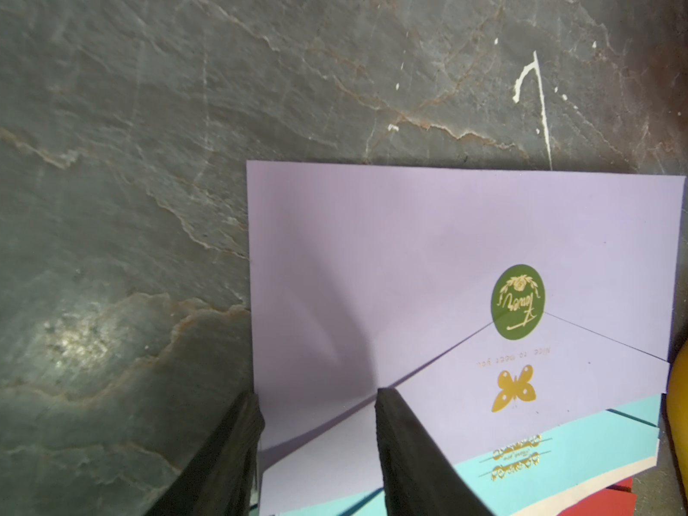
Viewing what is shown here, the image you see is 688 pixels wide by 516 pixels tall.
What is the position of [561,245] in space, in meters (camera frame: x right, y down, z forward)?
(0.100, -0.006, 0.145)

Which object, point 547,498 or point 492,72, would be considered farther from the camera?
point 547,498

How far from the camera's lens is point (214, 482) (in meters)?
0.060

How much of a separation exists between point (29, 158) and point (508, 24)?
17.9cm

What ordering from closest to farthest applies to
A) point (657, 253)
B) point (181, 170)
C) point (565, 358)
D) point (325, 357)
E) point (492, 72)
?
point (181, 170) < point (325, 357) < point (492, 72) < point (565, 358) < point (657, 253)

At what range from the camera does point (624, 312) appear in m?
0.170

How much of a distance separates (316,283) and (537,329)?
0.109 m

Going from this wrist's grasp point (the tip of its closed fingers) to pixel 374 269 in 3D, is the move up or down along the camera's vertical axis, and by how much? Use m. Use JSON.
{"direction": "up", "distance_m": 0.043}

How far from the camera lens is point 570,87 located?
6.03 inches

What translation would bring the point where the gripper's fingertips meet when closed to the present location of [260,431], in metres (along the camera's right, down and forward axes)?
(-0.019, 0.008, 0.001)

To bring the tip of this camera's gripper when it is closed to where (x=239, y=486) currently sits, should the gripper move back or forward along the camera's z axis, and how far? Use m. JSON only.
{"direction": "back", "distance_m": 0.018}

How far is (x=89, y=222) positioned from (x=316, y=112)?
7.4cm

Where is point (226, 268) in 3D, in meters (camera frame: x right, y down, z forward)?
(-0.037, 0.003, 0.088)

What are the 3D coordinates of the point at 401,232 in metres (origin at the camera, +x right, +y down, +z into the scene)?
(0.021, -0.009, 0.112)

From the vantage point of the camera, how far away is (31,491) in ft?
0.235

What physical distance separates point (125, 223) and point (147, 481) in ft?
0.240

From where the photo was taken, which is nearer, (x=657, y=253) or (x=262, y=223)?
(x=262, y=223)

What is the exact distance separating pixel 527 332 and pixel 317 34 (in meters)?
0.144

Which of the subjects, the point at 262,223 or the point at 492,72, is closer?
the point at 262,223

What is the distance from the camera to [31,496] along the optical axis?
72mm

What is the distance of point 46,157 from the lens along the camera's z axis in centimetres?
6.5

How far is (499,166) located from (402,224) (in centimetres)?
6.0

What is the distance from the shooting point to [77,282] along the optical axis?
71mm

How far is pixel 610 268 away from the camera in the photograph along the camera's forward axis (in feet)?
0.532

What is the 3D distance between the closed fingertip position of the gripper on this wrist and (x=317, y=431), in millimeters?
13

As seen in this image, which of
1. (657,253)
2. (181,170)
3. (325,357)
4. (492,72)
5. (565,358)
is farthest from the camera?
(657,253)

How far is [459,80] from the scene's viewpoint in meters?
0.121
